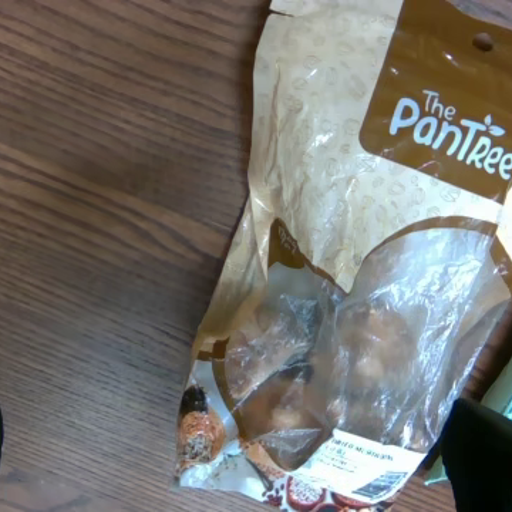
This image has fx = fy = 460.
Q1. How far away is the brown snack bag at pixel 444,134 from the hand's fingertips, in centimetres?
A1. 12.7 cm from the fingertips.

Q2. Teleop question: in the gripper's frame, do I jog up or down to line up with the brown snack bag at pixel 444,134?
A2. The gripper should go up.

